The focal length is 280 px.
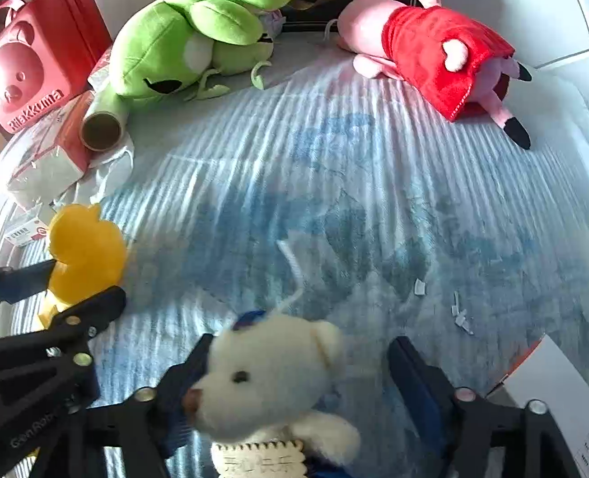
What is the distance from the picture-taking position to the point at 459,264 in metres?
0.131

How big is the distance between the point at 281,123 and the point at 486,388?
0.212m

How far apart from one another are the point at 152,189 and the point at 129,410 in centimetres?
15.3

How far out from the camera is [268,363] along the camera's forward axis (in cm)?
8.5

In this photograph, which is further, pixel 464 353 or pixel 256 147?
pixel 256 147

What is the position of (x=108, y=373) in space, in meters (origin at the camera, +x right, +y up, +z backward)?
(-0.105, -0.071, -0.116)

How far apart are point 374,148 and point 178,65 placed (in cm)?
17.6

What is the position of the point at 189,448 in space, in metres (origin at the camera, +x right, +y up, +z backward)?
(-0.051, -0.096, -0.096)

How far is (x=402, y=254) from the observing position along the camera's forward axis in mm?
136

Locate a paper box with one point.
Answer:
(574, 429)

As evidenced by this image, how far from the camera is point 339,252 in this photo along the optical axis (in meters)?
0.140

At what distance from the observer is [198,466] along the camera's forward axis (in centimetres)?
9.1

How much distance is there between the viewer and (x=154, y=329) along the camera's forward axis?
127 millimetres

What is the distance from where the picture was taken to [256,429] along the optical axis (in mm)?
75

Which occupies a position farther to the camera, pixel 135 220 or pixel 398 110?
pixel 398 110

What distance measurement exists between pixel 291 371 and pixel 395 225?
0.098m

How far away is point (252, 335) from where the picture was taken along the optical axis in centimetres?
9.2

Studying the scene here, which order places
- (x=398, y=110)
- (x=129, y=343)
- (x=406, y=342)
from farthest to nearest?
(x=398, y=110) → (x=129, y=343) → (x=406, y=342)
